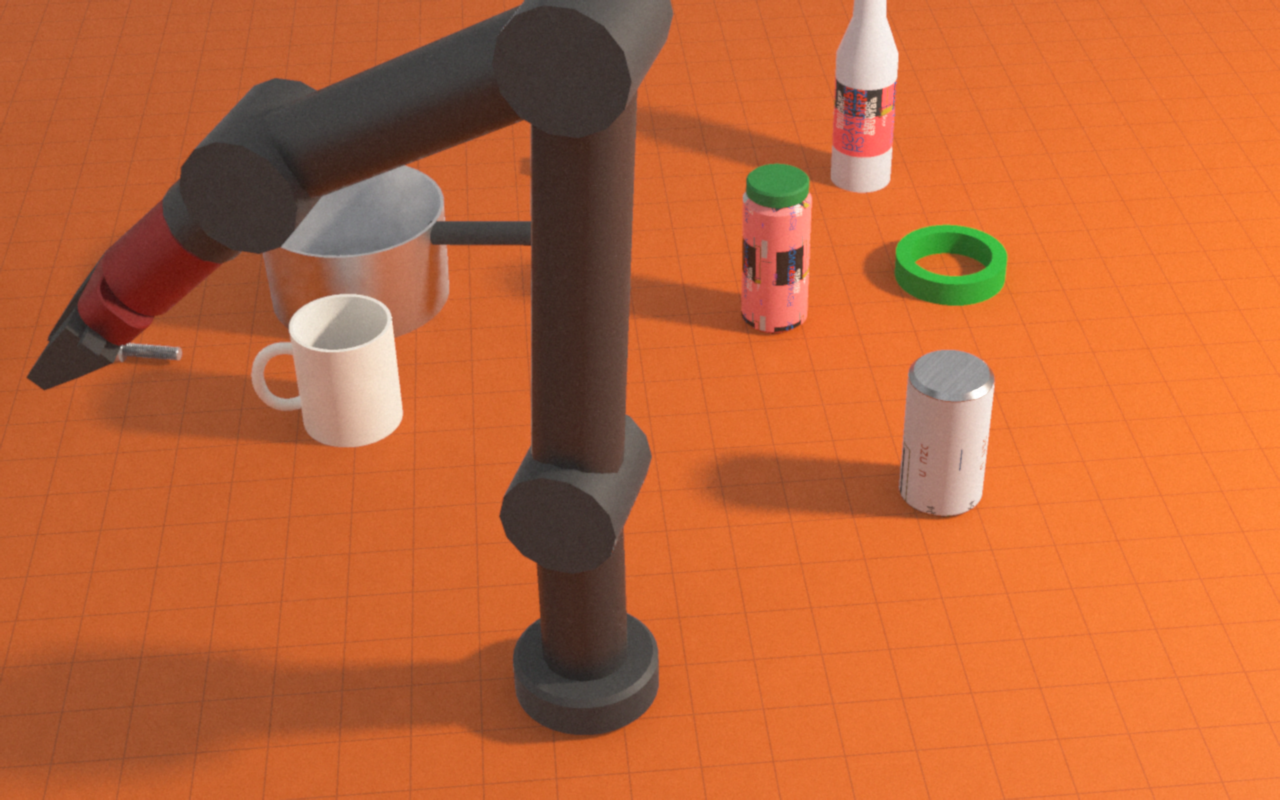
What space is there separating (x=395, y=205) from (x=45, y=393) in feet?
1.21

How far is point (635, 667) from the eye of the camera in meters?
1.35

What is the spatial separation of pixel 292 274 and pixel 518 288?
0.717ft

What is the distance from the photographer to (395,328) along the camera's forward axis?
173.8cm

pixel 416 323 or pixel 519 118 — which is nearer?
pixel 519 118

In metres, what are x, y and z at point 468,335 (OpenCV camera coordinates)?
(-0.156, -0.059, 1.745)

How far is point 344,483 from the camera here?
157.8 centimetres

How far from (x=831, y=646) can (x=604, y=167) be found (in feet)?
1.56

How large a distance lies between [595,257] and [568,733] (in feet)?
1.26

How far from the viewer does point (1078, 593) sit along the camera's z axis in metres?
1.46

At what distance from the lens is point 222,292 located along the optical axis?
1.81 m

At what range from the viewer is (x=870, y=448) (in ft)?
5.25

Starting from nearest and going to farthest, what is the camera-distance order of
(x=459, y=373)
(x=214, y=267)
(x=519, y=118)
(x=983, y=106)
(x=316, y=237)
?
(x=519, y=118) → (x=214, y=267) → (x=459, y=373) → (x=316, y=237) → (x=983, y=106)

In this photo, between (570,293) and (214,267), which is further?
(214,267)

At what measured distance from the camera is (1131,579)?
1467 mm

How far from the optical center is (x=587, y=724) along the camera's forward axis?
4.387ft

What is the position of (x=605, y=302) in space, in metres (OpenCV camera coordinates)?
(-0.021, -0.059, 1.153)
